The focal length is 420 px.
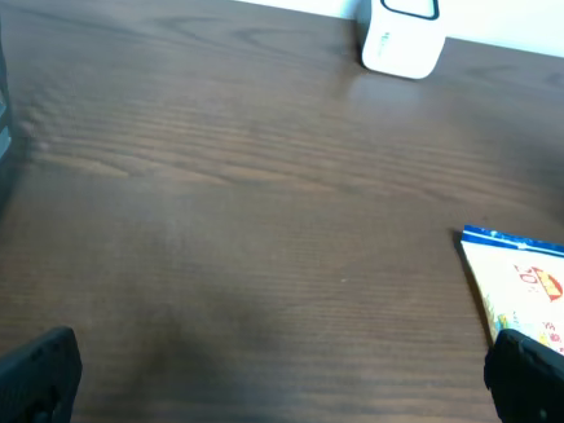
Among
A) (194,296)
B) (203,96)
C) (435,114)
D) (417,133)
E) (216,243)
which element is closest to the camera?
(194,296)

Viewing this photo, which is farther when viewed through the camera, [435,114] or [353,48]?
[353,48]

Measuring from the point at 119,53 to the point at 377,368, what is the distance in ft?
1.177

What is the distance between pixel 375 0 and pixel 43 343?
0.481 metres

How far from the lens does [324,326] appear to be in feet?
0.840

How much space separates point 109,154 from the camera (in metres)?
0.311

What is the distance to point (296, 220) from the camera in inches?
12.16

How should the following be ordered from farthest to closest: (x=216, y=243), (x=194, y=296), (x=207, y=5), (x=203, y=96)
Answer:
(x=207, y=5)
(x=203, y=96)
(x=216, y=243)
(x=194, y=296)

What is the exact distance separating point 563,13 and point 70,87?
674 millimetres

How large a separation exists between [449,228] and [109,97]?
11.95 inches

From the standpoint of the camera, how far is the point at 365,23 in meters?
0.477

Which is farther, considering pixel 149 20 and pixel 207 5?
pixel 207 5

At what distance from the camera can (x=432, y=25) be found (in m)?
0.451

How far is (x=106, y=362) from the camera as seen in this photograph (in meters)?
0.214

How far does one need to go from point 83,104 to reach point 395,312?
0.291 metres

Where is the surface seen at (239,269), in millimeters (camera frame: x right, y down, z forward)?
(-27, 37, 270)

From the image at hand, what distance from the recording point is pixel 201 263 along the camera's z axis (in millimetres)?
266

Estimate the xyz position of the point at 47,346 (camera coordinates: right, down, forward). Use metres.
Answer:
(-0.047, 0.027, 0.084)

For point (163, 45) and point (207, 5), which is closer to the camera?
point (163, 45)

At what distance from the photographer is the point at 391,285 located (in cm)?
28.8

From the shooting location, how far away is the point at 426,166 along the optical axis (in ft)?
1.276

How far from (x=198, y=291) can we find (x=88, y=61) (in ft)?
0.855

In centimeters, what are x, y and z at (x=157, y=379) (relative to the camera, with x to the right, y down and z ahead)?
(-6.4, 8.6, 21.4)
